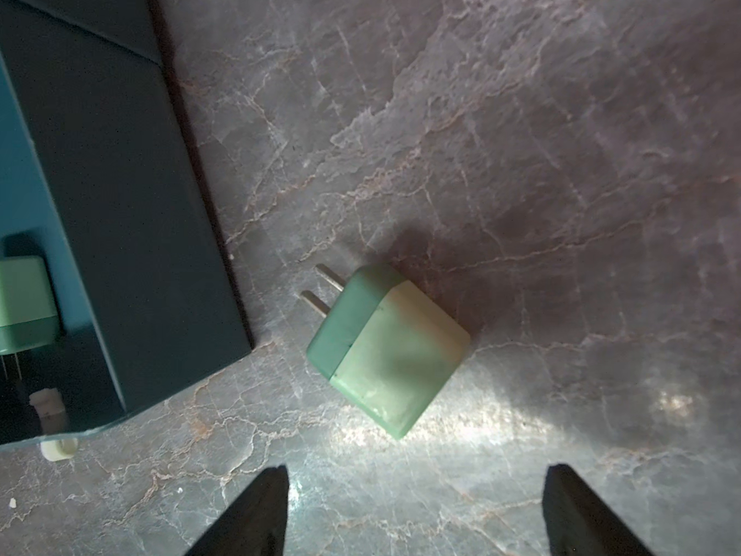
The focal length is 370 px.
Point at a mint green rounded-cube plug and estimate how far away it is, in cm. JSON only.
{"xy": [389, 348], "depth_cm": 12.2}
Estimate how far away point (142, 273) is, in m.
0.130
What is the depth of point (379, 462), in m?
0.160
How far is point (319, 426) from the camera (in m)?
0.167
